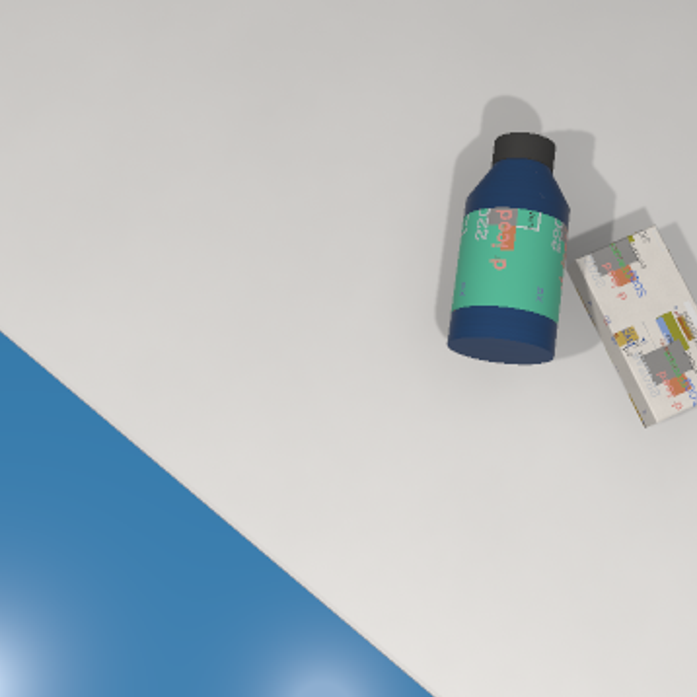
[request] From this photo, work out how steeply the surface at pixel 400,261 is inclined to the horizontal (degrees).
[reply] 0 deg.
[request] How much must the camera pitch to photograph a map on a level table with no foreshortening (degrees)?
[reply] 12 deg.
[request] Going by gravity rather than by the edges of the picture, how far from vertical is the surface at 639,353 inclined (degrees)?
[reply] 89 deg.
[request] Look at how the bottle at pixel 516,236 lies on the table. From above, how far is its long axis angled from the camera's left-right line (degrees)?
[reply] 82 deg.
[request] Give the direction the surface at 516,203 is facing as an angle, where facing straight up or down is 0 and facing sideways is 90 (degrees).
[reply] 11 deg.
